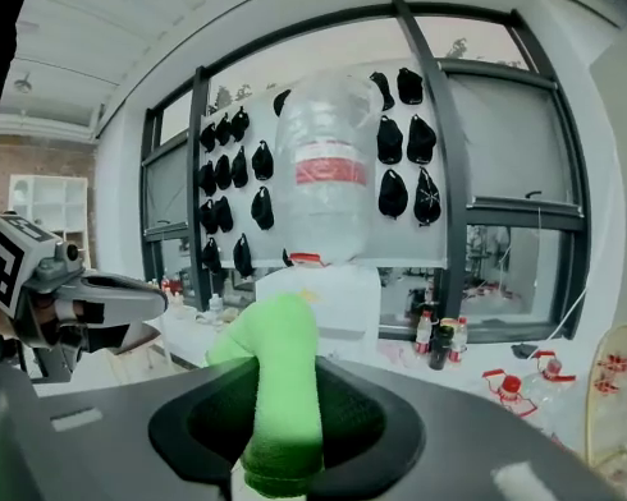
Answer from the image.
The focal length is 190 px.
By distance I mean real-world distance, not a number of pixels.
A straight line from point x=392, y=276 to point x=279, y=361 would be 43.0 inches long.
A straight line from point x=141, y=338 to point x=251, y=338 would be 49.2 inches long.
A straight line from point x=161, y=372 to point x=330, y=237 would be 62.0 inches long.
